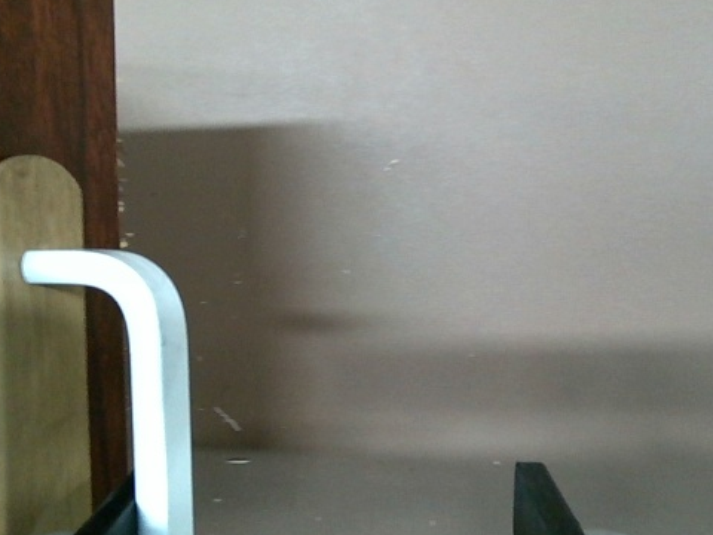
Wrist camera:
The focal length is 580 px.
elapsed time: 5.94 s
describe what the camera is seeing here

a curved white handle sticks out in front of a tan plate and dark reddish-brown wood on the left. behind it is a plain greyish wall with soft shadows and a few small chips or scuffs. dark tips, probably the gripper's fingers, poke in at the bottom edge.

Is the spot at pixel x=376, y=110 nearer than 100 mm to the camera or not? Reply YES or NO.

NO

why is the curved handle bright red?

it's not red, it's white

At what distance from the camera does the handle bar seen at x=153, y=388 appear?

123 mm

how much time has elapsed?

5.94 s

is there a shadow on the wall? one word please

yes

